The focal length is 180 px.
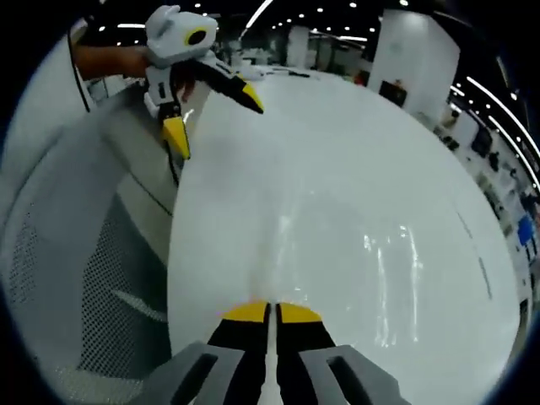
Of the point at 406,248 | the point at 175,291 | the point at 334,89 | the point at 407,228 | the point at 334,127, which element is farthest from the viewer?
the point at 334,89

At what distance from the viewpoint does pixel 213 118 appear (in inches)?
13.87

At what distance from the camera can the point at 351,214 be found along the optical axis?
21.4 cm

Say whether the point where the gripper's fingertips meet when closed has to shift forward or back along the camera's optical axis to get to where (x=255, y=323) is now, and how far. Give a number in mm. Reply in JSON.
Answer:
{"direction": "back", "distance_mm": 50}

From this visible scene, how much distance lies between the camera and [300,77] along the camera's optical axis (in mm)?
804

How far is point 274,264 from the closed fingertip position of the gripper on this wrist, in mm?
43

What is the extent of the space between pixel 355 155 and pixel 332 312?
0.280m

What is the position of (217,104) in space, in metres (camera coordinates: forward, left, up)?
(0.416, 0.148, 0.311)

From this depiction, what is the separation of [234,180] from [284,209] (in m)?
0.078

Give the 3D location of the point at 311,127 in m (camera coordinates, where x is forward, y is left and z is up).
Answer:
(0.350, -0.091, 0.190)

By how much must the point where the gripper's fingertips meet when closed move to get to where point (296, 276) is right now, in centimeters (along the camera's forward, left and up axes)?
(3.6, -1.4, -0.4)

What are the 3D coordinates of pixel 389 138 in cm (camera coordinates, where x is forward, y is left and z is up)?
(39.2, -34.1, 21.8)

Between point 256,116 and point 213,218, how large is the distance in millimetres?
290

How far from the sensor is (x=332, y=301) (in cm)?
14.9

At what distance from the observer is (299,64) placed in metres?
3.404

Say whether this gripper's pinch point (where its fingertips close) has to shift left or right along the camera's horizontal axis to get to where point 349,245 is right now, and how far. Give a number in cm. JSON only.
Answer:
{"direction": "right", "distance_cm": 8.0}

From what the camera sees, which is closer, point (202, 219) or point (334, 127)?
point (202, 219)

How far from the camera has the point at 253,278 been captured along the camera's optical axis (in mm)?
160

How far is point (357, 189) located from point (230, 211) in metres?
0.184

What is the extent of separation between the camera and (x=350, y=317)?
0.140 metres

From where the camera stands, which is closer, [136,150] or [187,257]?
[187,257]

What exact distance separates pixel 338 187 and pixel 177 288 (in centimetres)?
23.7

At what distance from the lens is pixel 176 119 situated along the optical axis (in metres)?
0.144

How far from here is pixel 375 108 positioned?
23.55 inches

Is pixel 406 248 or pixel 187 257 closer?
pixel 187 257

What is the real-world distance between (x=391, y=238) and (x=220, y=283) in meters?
0.213

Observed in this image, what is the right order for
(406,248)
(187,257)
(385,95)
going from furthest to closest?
(385,95), (406,248), (187,257)
